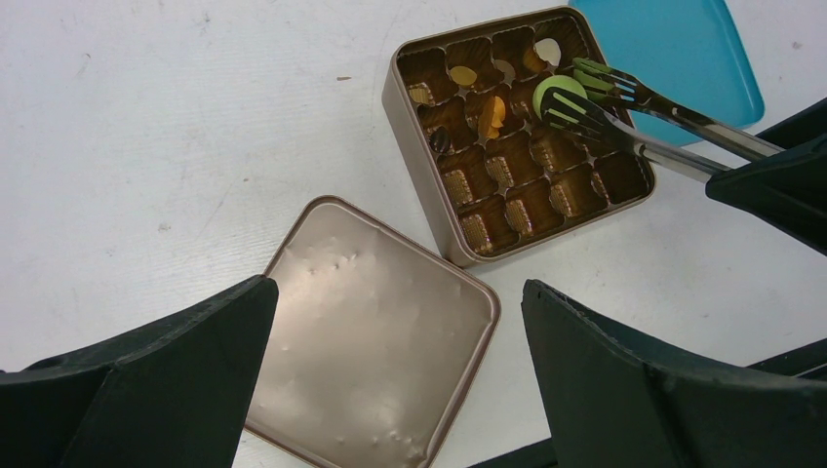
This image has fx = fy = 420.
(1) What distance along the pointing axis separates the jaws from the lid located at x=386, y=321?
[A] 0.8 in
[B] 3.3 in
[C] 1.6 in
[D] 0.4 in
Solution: B
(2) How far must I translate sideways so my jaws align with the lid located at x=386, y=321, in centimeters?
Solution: 1.6 cm to the left
